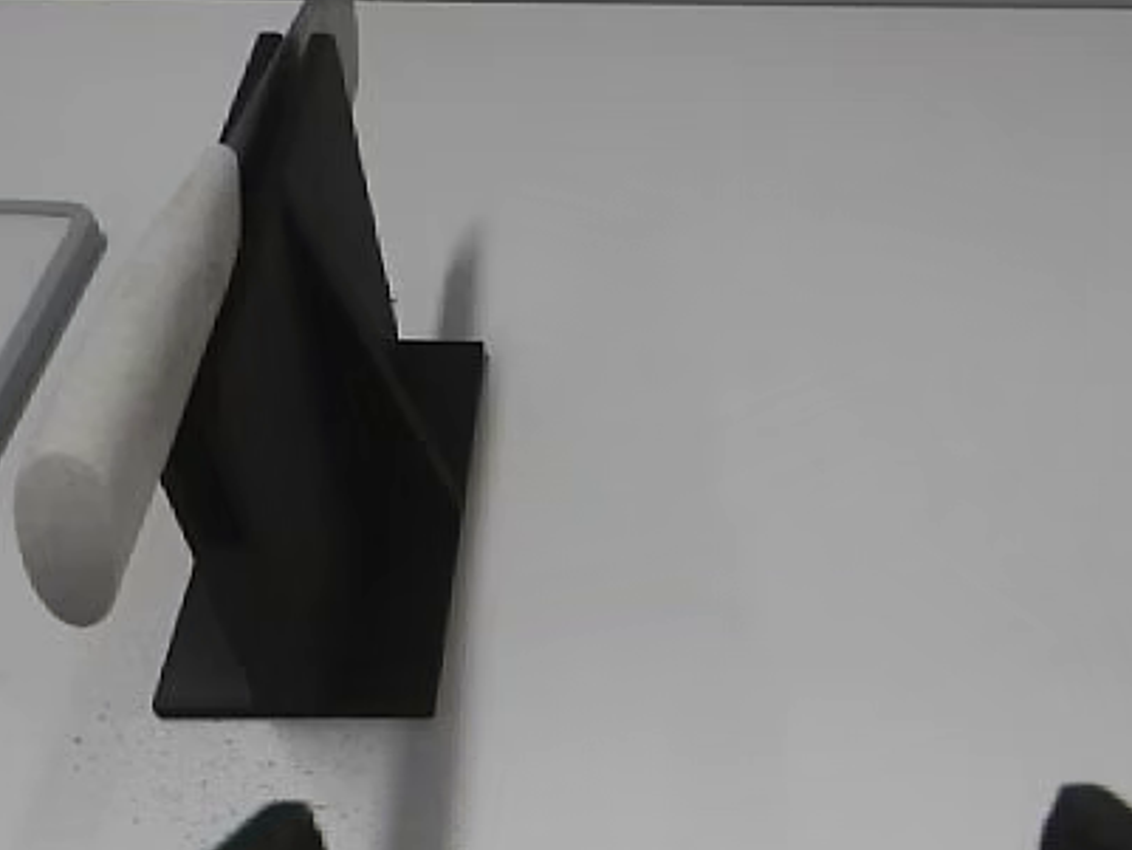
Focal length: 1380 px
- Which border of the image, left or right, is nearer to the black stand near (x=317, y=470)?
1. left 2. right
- 1
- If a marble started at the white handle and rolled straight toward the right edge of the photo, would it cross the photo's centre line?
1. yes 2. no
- 1
